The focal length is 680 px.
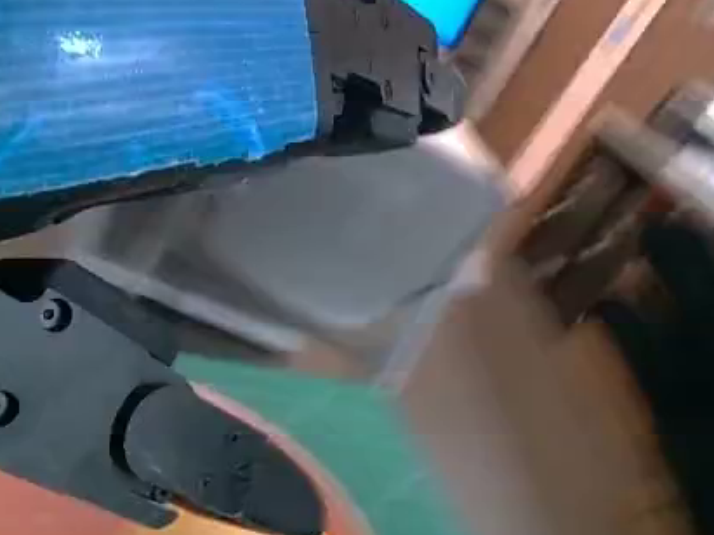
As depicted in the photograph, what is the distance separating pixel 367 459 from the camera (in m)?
0.491

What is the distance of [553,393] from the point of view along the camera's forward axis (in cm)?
252.2

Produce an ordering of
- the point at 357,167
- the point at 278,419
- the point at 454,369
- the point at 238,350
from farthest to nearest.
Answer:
the point at 454,369 > the point at 238,350 > the point at 357,167 > the point at 278,419

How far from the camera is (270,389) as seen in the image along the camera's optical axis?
499mm

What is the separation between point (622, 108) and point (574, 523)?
6.600 feet

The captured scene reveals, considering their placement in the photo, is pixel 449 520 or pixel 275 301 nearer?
pixel 449 520

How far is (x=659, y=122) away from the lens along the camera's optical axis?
288.4 cm

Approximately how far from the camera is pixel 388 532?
0.438 metres

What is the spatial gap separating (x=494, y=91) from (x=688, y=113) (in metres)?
1.451

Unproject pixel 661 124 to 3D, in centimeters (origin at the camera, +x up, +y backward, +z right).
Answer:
(59.3, -287.4, 125.5)

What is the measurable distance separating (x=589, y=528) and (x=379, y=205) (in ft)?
4.242

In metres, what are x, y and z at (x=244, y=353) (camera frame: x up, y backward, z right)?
(-0.207, -1.627, -0.272)

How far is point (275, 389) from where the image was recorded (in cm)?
50.2

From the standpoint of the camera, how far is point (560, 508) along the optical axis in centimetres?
188.9

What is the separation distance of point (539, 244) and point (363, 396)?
9.596 ft

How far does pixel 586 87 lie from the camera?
3561 mm

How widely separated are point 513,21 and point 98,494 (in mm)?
4130

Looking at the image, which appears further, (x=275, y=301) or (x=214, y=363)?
(x=275, y=301)

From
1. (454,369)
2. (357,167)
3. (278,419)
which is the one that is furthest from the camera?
(454,369)

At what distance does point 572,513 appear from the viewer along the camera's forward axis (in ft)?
6.247

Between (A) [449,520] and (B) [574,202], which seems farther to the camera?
(B) [574,202]

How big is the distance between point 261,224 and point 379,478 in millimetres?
735

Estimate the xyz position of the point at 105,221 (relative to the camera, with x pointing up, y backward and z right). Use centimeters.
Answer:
(9.5, -138.4, -52.1)
